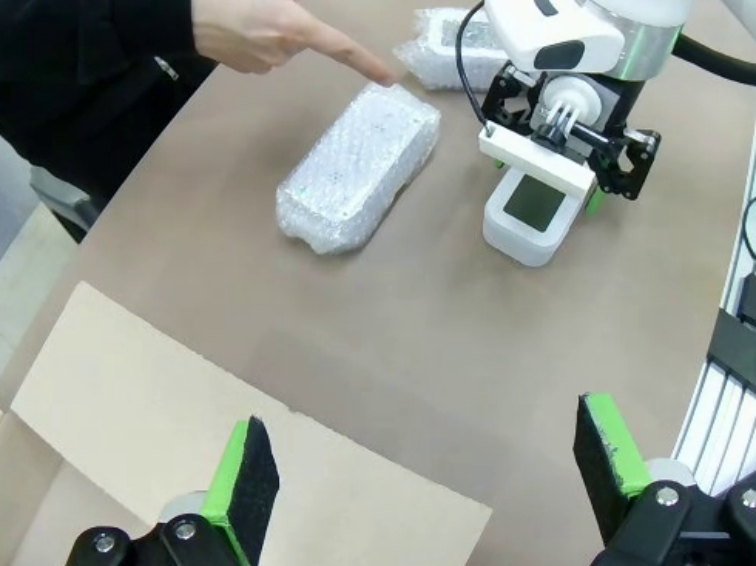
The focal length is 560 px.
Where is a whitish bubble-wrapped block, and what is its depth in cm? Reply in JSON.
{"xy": [338, 195], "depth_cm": 47.2}
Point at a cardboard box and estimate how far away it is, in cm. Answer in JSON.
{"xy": [118, 424], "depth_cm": 34.3}
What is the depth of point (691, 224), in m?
0.50
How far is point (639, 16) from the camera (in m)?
0.28
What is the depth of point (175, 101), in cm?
70.0
